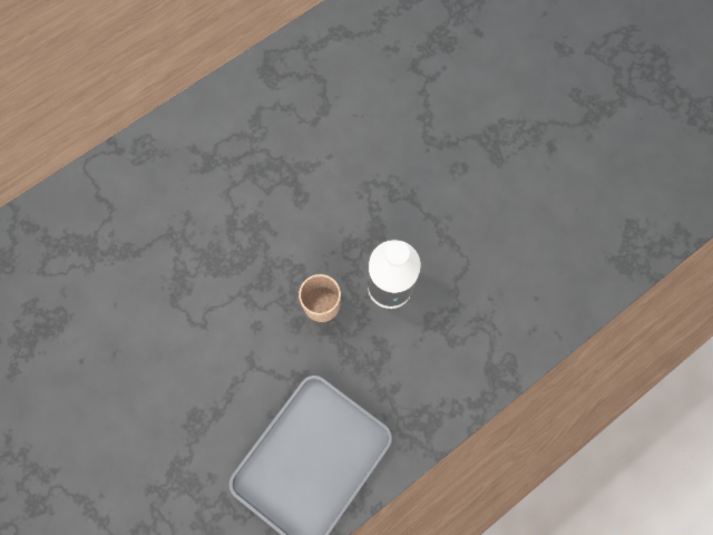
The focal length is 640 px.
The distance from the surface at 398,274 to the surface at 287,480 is 33.1 centimetres.
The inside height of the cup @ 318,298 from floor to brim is 5.9 centimetres.
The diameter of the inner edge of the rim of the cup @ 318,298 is 5.4 centimetres.
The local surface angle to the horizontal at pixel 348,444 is 0°.
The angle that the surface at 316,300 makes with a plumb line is 90°.
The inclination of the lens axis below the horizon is 74°.
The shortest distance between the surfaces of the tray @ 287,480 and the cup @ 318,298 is 8.0 centimetres.
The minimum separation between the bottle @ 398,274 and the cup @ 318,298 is 4.3 centimetres.
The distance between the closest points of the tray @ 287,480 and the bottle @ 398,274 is 13.7 centimetres.
